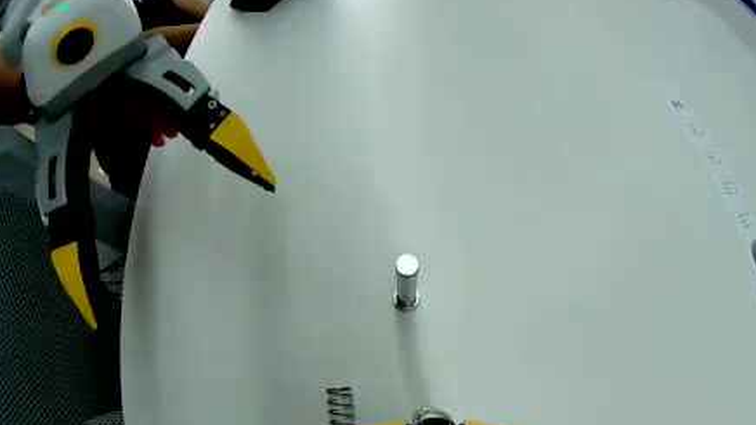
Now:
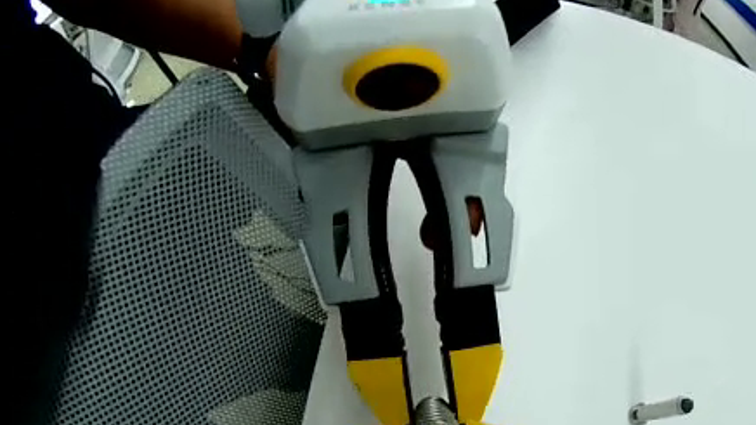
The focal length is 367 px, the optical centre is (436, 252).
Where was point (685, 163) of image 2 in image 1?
[450, 49]
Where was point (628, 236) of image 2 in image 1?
[371, 131]
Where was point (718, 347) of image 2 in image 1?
[506, 209]
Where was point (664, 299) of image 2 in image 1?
[420, 176]
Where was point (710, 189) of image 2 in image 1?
[481, 64]
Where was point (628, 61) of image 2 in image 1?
out of view
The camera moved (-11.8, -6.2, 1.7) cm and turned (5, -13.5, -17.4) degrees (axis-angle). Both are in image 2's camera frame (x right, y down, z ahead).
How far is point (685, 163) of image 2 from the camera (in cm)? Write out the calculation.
In image 1: (450, 49)
Lens distortion: too large to triangulate
Estimated depth ≈ 32.5 cm
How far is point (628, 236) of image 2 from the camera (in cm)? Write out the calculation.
In image 1: (371, 131)
Lens distortion: too large to triangulate
Estimated depth ≈ 27.8 cm
